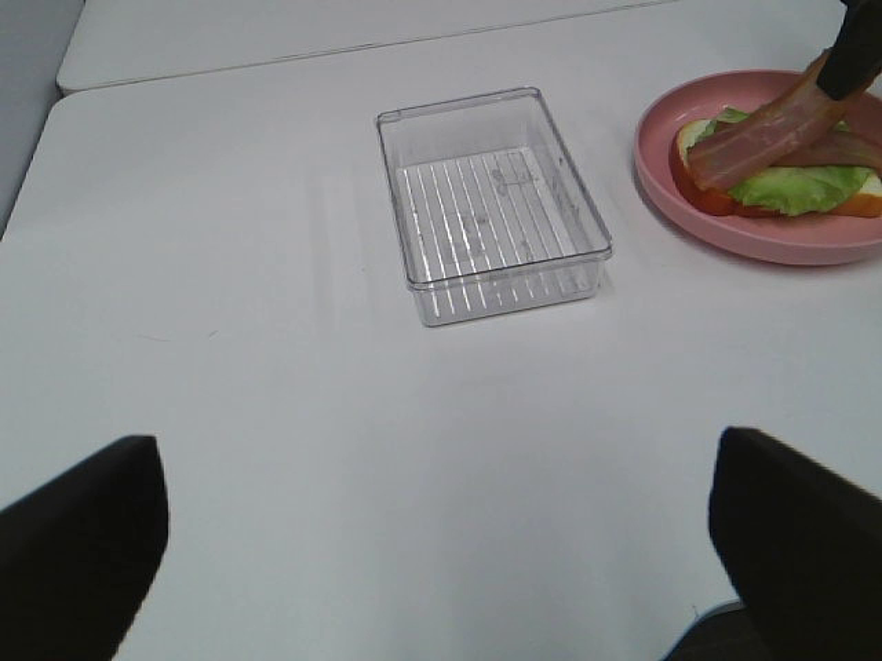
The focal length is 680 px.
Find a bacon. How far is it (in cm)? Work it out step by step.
Location: (794, 120)
Opposite edges: (760, 109), (790, 151)
Span in the image = sqrt((790 - 760)^2 + (151 - 109)^2) = 52 px
Physical span ≈ 3.8 cm
Distance = focal length * physical span / span in the image = 680 * 3.8 / 52 = 49.7 cm
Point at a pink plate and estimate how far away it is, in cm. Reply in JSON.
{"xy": [806, 240], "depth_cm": 47.5}
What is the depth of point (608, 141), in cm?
57.5
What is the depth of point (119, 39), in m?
0.75
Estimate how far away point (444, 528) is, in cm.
36.9
